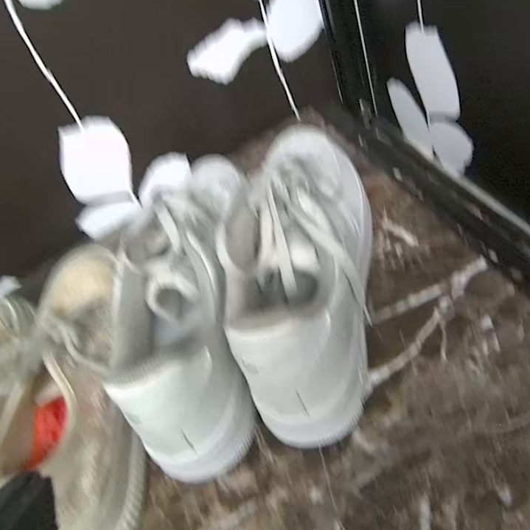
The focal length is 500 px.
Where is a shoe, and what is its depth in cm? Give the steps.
Pixel: (294, 234)
Edge pixels: (227, 286), (365, 286)
Size in pixels = 365 - 227 = 138 px
Actual size ≈ 9.0 cm
Distance = focal length × actual size / size in pixels = 500 × 9.0 / 138 = 32.6 cm
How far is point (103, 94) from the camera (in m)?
0.503
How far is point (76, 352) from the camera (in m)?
0.345
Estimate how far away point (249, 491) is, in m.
0.324
